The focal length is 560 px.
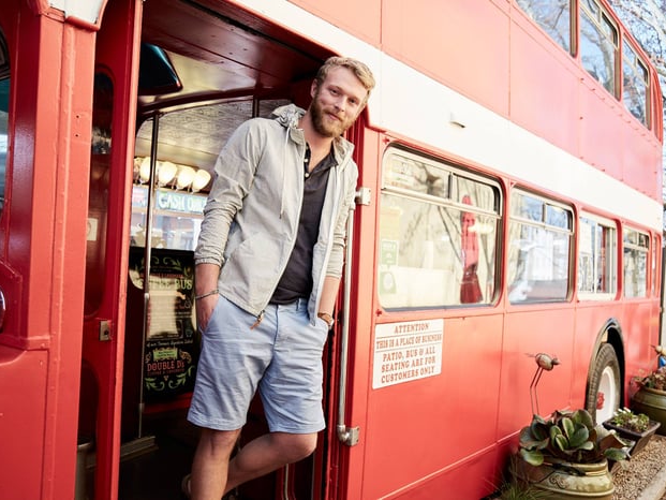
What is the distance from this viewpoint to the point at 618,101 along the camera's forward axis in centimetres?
561

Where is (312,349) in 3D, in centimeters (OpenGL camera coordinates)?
(-8, -38, -215)

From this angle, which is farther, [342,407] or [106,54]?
[342,407]

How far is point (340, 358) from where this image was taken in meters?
2.46

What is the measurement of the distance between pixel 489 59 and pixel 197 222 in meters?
2.47

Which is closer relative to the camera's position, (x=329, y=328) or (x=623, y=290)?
(x=329, y=328)

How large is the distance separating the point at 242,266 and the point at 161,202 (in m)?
2.58

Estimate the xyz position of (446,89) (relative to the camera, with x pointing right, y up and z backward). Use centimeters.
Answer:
(61, 86, -304)

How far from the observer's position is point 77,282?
1466 millimetres

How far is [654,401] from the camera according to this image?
19.0ft

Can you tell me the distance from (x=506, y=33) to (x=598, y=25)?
6.99ft

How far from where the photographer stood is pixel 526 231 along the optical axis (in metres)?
3.96

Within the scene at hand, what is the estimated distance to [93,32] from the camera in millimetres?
1479

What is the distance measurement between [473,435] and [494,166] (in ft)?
5.27

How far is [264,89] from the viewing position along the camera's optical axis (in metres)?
2.88

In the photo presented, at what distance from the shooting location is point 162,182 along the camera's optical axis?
14.3 feet

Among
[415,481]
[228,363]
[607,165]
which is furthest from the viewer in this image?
[607,165]

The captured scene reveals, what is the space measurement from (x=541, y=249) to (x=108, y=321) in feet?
11.3

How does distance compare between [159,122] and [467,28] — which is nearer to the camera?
[467,28]

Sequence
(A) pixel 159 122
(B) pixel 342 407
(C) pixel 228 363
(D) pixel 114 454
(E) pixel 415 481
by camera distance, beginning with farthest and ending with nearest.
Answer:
(A) pixel 159 122, (E) pixel 415 481, (B) pixel 342 407, (C) pixel 228 363, (D) pixel 114 454

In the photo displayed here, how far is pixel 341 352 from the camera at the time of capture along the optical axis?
2.46 m

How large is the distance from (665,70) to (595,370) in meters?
10.5

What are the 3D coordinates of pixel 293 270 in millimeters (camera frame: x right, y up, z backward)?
(-150, -79, -2120)
